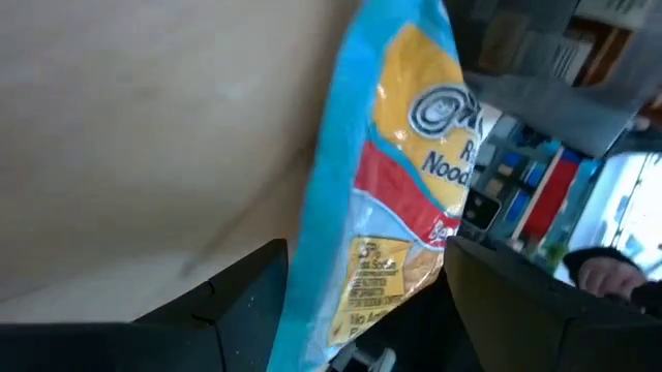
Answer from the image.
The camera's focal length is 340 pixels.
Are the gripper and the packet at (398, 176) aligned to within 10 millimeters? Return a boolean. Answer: False
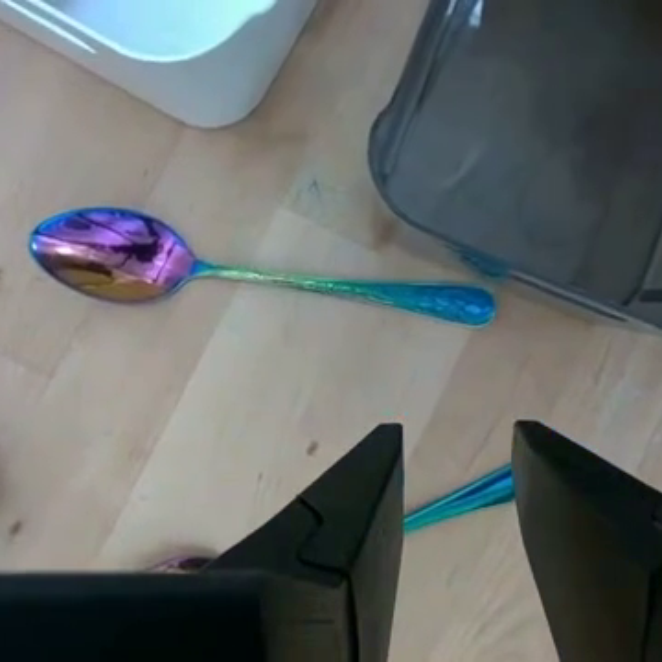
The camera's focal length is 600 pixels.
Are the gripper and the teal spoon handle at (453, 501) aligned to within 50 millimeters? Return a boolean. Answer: False
